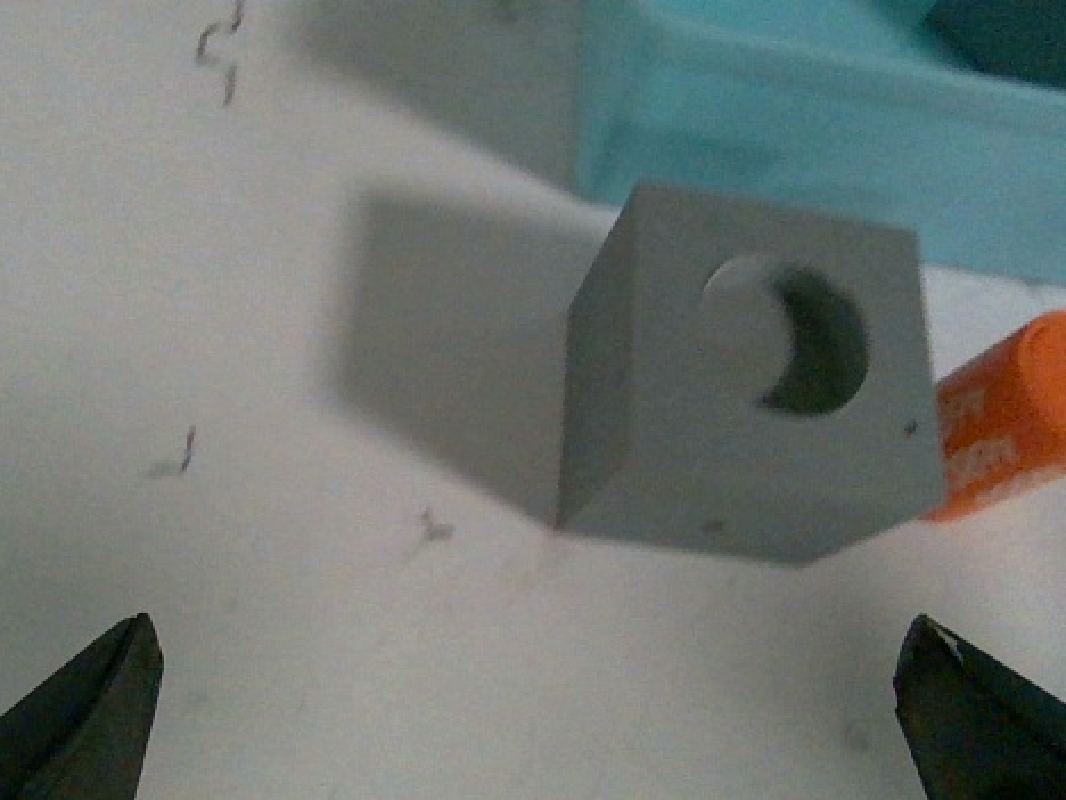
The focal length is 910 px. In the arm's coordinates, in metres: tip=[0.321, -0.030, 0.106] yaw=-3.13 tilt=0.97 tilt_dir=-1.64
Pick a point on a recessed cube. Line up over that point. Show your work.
Recessed cube: at (748, 374)
Spot straight below the gripper: (365, 778)
Error right in the picture: about 0.101 m
Error up in the picture: about 0.107 m
Picture right, in the arm's axes = (cos(yaw), sin(yaw)) = (cos(-3.13), sin(-3.13)) = (-1.000, -0.012)
Picture up, in the arm's axes = (-sin(yaw), cos(yaw)) = (0.012, -1.000)
Move = error right * picture right + error up * picture up = 0.101 * (-1.000, -0.012) + 0.107 * (0.012, -1.000) = (-0.100, -0.108) m
New position = tip + move = (0.321, -0.030) + (-0.100, -0.108) = (0.221, -0.138) m
Distance to move = sqrt((-0.100)^2 + (-0.108)^2) = 0.147 m
Lined up before the move (within 0.02 m)? 0.147 >= 0.02, so no
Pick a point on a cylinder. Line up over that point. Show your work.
Cylinder: at (1037, 413)
Spot straight below the gripper: (365, 778)
Error right in the picture: about 0.187 m
Error up in the picture: about 0.097 m
Picture right, in the arm's axes = (cos(yaw), sin(yaw)) = (cos(-3.13), sin(-3.13)) = (-1.000, -0.012)
Picture up, in the arm's axes = (-sin(yaw), cos(yaw)) = (0.012, -1.000)
Move = error right * picture right + error up * picture up = 0.187 * (-1.000, -0.012) + 0.097 * (0.012, -1.000) = (-0.186, -0.099) m
New position = tip + move = (0.321, -0.030) + (-0.186, -0.099) = (0.135, -0.129) m
Distance to move = sqrt((-0.186)^2 + (-0.099)^2) = 0.211 m
Lined up before the move (within 0.02 m)? 0.211 >= 0.02, so no
